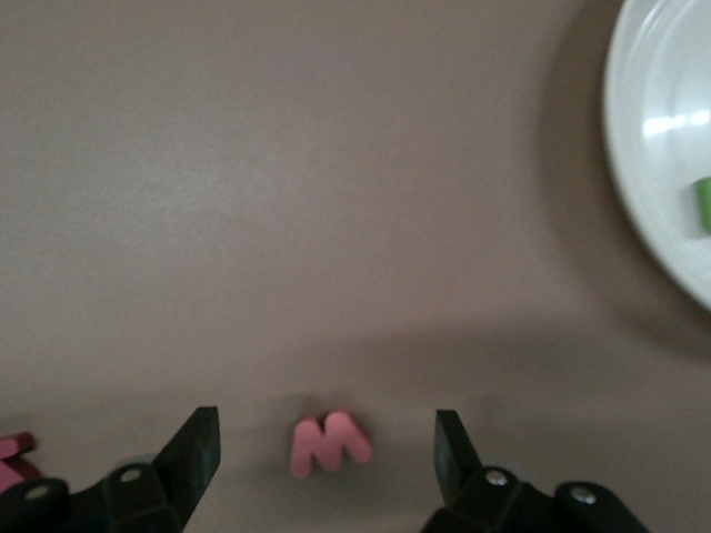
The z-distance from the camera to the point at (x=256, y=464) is 0.195m.
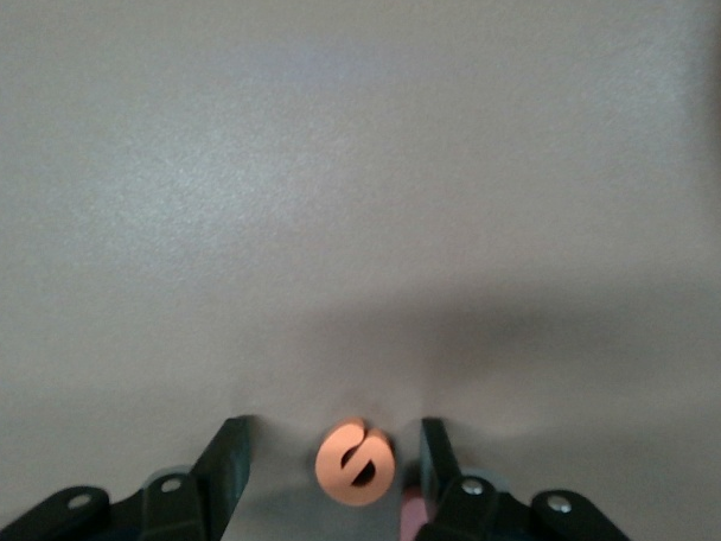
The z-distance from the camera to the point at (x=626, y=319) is 0.147m.
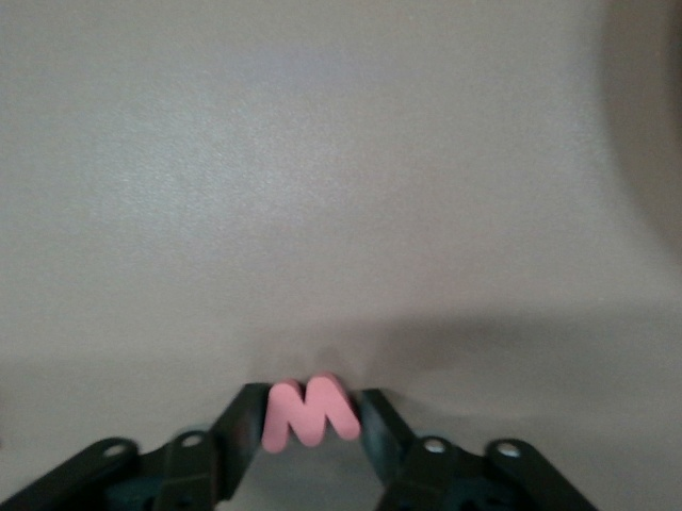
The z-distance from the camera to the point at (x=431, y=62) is 0.152m.
